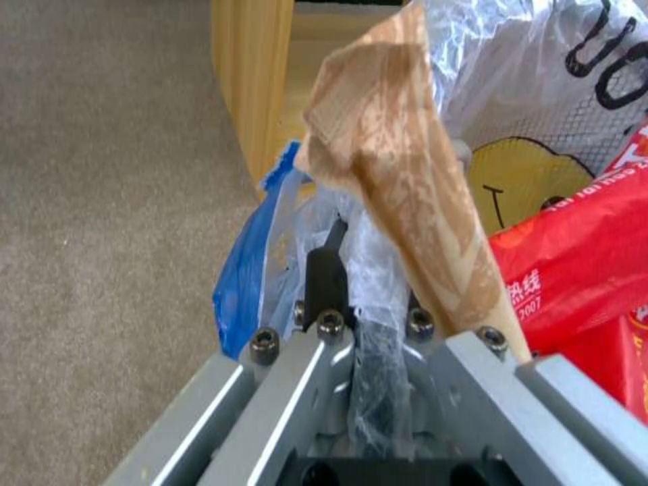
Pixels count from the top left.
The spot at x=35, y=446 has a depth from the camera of 15 in.
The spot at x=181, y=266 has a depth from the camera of 21 in.
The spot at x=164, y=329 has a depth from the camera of 19 in.
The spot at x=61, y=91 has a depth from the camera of 26 in.
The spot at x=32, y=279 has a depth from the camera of 19 in.
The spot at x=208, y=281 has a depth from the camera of 21 in.
